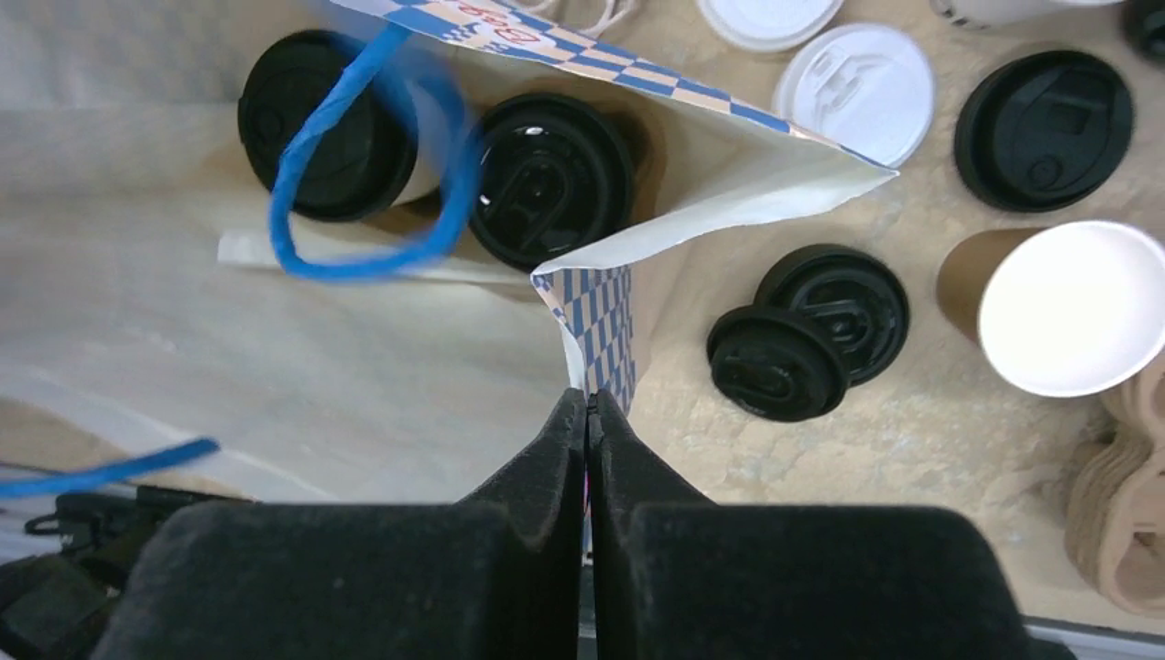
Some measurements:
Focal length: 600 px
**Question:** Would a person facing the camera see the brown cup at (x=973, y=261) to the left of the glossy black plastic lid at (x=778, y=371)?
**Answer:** yes

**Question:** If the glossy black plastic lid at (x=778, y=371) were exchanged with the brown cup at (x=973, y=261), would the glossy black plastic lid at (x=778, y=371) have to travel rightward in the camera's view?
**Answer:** yes

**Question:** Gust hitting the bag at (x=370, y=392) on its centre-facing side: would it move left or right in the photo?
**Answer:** left

